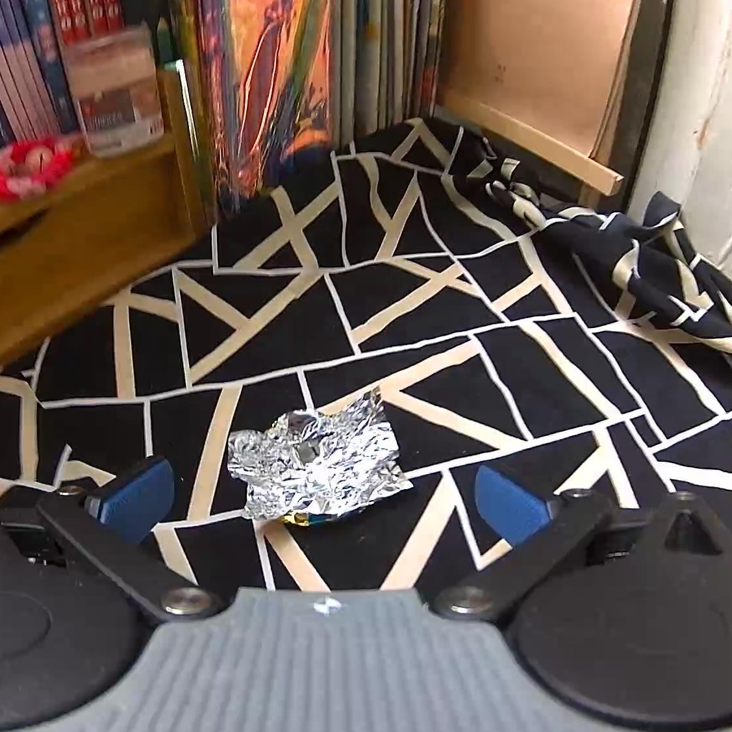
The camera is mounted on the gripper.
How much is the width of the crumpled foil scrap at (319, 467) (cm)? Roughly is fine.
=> 6 cm
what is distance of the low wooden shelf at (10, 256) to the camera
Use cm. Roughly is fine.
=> 23 cm
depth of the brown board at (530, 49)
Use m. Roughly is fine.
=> 0.26 m
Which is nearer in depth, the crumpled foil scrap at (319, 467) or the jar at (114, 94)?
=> the crumpled foil scrap
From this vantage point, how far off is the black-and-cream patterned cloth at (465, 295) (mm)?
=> 270 mm
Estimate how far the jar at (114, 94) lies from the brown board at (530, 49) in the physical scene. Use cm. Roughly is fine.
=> 26 cm
